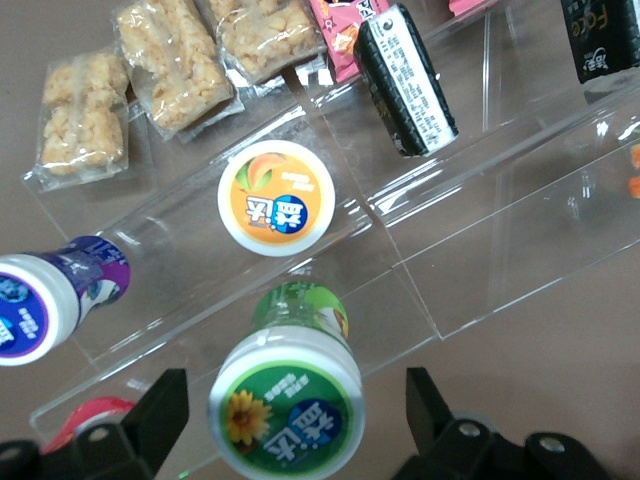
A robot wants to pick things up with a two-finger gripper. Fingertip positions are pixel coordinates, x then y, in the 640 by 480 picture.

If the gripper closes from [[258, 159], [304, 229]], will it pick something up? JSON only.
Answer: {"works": false, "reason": "too_narrow"}

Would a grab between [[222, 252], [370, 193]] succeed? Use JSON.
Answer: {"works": true}

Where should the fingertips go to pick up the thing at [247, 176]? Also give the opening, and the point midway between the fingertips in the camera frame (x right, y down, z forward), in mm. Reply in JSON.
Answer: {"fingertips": [[237, 134], [324, 252]], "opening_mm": 78, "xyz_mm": [-23, -25, 208]}

